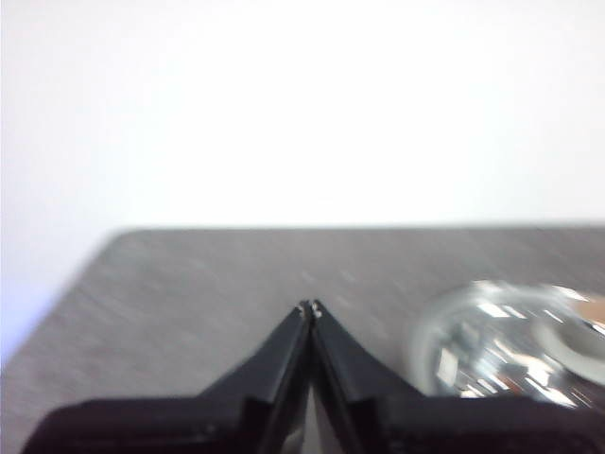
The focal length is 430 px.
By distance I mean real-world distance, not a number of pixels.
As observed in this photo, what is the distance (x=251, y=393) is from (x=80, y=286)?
0.67 metres

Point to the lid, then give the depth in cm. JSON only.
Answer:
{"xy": [501, 341], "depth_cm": 38.4}

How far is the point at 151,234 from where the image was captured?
32.43 inches

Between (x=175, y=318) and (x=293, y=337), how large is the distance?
0.52 metres

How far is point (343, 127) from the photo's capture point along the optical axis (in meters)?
0.79

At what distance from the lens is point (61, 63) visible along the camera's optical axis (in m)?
0.70

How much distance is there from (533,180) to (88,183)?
2.814ft

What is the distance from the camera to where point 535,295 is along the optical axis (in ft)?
1.32

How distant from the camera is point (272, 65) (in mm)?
738

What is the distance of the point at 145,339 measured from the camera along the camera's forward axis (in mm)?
542

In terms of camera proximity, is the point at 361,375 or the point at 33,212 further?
the point at 33,212

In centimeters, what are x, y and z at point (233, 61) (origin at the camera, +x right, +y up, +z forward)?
(-12.9, 28.0, 72.8)

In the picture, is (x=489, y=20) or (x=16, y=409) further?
(x=489, y=20)

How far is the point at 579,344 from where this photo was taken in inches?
10.79

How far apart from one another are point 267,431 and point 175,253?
2.354 ft

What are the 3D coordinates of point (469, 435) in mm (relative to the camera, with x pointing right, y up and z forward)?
(19, -25, 52)

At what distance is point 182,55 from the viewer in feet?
2.35

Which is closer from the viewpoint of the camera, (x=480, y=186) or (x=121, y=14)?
(x=121, y=14)
